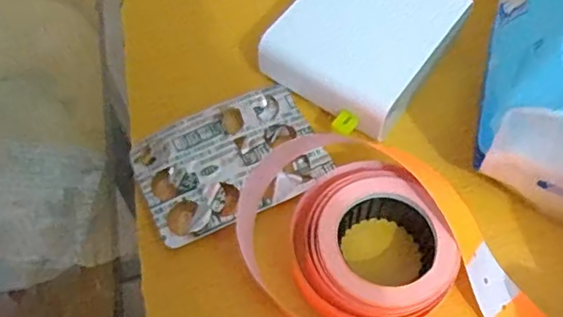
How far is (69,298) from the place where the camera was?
30.5 centimetres

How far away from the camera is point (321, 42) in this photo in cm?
25.1

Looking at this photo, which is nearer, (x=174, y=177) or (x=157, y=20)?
(x=174, y=177)

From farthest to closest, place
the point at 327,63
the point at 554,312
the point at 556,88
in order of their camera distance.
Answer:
1. the point at 327,63
2. the point at 554,312
3. the point at 556,88

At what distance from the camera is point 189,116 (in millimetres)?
256

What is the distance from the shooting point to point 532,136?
19.9cm

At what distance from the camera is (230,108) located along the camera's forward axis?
10.15 inches

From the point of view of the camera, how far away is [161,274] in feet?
0.750

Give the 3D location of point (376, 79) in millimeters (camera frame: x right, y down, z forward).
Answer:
(40, -33, 239)

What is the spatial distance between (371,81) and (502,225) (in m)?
0.080

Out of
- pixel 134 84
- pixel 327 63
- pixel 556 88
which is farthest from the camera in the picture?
pixel 134 84

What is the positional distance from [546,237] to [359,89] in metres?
0.096

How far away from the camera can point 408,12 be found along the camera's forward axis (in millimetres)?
255

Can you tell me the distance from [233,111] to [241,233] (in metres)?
0.067

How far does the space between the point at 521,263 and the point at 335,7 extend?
0.134 metres

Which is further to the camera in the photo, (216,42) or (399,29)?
(216,42)

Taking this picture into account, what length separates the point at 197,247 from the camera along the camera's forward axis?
0.235m

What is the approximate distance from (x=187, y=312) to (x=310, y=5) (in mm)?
143

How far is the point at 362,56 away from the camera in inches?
9.69

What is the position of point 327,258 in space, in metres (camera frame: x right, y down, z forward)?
(0.017, 0.036, 0.207)

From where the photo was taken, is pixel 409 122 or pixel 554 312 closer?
pixel 554 312

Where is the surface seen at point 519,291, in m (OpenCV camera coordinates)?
(0.092, 0.051, 0.222)

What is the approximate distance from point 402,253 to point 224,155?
0.278 ft
